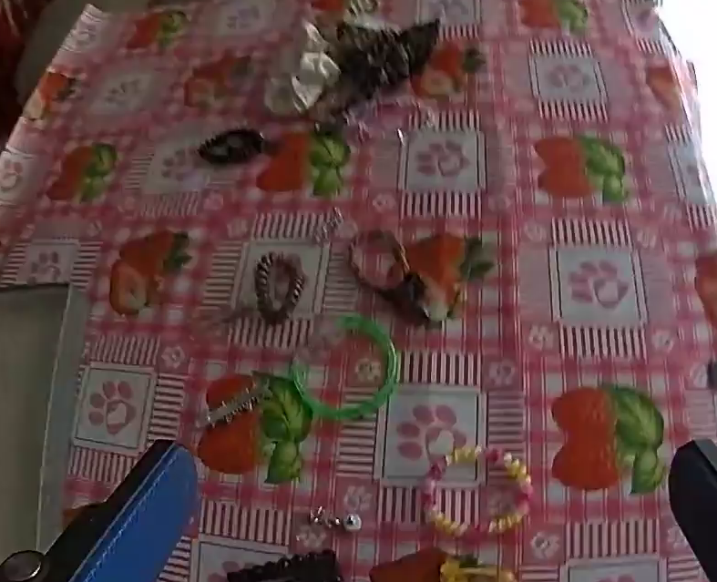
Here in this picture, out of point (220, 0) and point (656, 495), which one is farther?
point (220, 0)

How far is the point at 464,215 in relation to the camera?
0.458 m

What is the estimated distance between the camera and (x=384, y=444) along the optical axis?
1.251 ft

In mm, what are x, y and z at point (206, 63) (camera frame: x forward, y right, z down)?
(610, -186, -266)

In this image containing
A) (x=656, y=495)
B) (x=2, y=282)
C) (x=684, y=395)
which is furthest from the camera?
(x=2, y=282)

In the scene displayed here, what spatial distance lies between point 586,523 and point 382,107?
0.413 m

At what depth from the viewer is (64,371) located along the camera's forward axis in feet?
1.374

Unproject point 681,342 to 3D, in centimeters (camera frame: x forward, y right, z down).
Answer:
(38.1, 24.8, 4.1)

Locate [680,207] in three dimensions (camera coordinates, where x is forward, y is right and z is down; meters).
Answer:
(0.436, 0.284, -0.075)

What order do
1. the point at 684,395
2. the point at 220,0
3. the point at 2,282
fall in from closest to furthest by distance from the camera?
the point at 684,395, the point at 2,282, the point at 220,0

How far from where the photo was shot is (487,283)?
0.427 m

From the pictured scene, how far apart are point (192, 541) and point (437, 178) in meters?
0.358

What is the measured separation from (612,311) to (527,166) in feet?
0.509

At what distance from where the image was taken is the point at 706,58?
1.316 m

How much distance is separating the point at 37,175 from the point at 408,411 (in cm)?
49.9

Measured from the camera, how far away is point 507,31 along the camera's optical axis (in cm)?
56.9

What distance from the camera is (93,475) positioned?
397mm

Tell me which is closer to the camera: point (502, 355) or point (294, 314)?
point (502, 355)

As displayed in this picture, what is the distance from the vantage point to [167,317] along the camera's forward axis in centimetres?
45.4

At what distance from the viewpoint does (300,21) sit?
623mm

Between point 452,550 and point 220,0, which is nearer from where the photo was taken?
point 452,550

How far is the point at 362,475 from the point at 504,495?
98mm

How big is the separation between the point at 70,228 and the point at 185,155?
0.141 m
